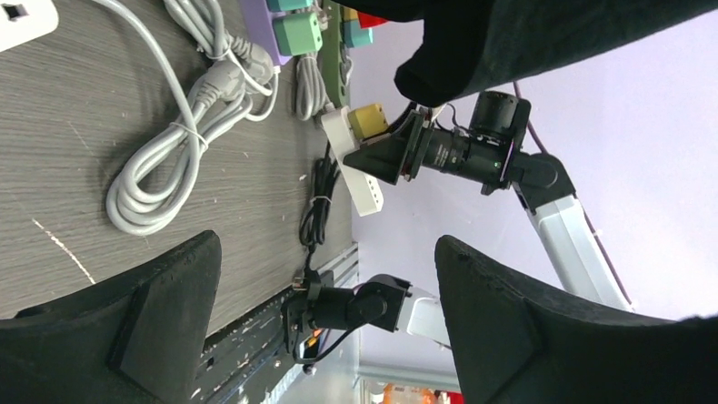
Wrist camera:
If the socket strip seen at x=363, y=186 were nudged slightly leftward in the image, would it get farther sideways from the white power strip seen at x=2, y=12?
no

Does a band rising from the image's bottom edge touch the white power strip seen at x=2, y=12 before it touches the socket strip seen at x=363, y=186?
no

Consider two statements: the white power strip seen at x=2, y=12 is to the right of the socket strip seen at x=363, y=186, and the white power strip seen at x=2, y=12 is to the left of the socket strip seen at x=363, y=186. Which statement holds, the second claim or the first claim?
the second claim

